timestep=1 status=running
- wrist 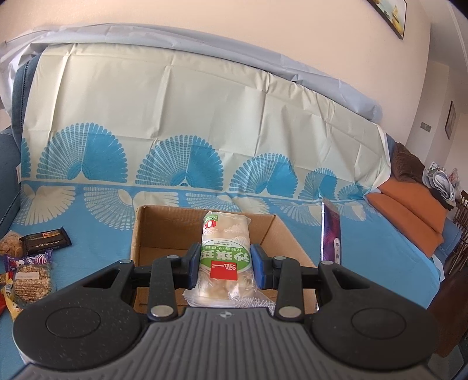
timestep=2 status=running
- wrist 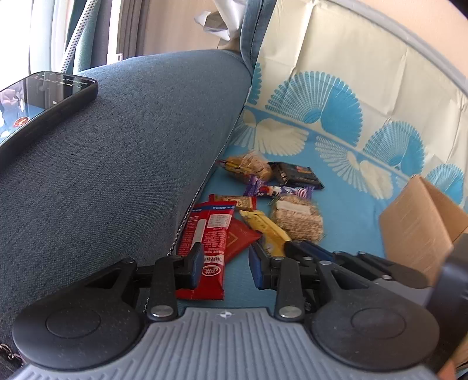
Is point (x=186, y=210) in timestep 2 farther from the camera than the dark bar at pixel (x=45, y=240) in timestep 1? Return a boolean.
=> false
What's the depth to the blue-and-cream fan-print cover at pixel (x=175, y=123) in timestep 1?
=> 577 millimetres
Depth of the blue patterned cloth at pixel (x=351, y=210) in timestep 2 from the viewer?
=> 374 millimetres
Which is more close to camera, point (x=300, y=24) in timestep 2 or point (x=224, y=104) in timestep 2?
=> point (x=224, y=104) in timestep 2
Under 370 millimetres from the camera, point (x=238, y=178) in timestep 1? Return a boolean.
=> false
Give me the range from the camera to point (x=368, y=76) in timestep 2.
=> 429 millimetres
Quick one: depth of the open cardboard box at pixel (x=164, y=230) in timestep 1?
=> 395 millimetres
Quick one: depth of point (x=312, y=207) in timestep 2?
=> 314 millimetres
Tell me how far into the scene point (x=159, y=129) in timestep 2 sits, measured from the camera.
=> 150 millimetres
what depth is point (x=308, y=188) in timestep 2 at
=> 350 millimetres
